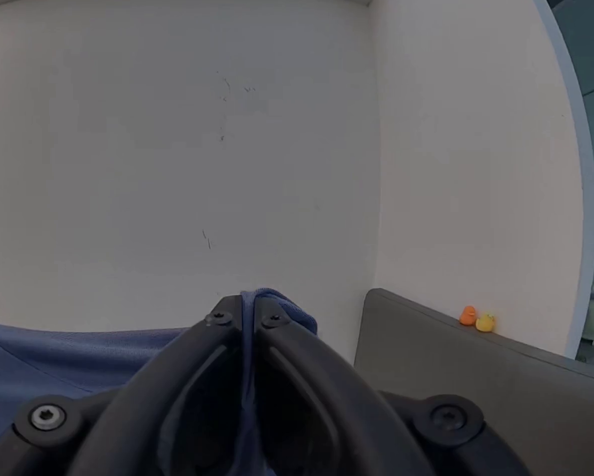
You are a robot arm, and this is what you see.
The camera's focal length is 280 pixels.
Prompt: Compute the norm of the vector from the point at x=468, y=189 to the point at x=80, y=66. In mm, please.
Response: They're about 1479 mm apart.

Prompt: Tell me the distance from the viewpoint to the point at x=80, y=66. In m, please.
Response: Around 0.796 m.

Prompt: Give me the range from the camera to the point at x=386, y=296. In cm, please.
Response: It's roughly 92.7 cm from the lens.

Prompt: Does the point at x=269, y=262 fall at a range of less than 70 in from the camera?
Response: Yes.

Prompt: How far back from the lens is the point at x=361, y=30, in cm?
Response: Roughly 118.2 cm from the viewpoint.

